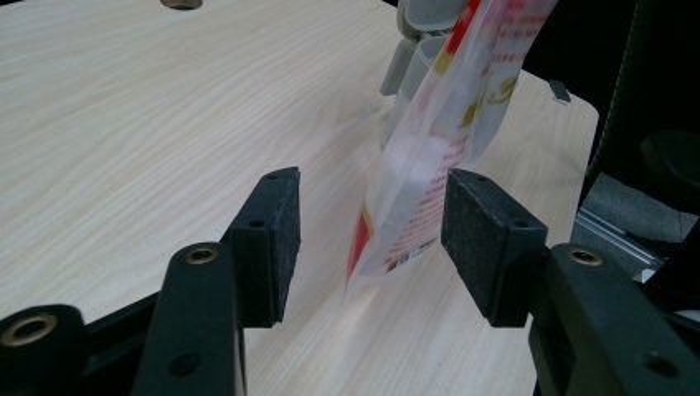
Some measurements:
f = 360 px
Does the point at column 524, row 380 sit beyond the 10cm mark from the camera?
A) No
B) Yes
B
